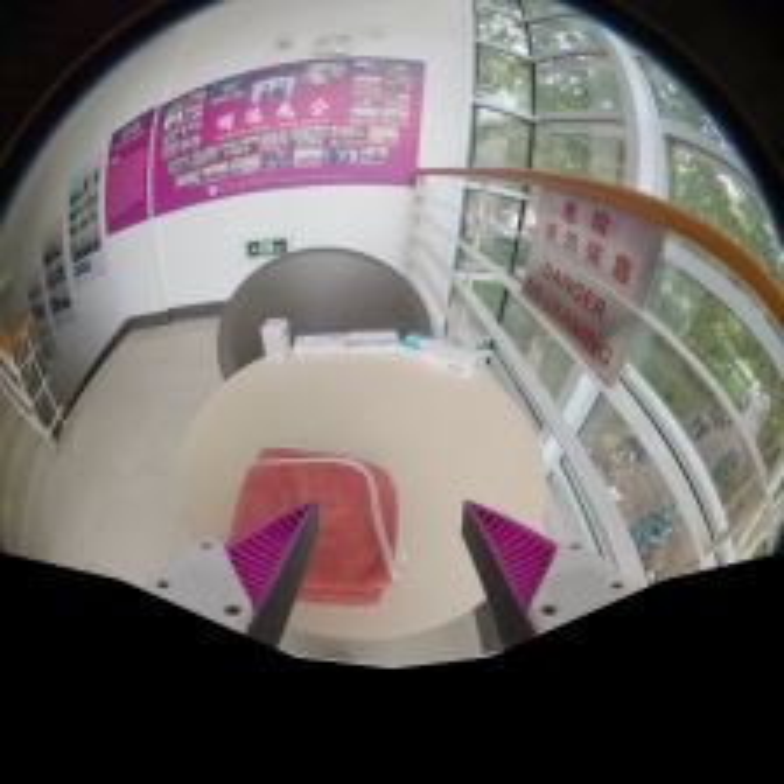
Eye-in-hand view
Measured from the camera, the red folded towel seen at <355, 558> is 29.2 cm away.
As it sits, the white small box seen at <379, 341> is 1.7 cm tall.
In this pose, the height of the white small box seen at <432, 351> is 2.2 cm.
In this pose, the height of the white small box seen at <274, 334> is 7.0 cm.
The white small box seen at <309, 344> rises 1.5 cm from the work surface.
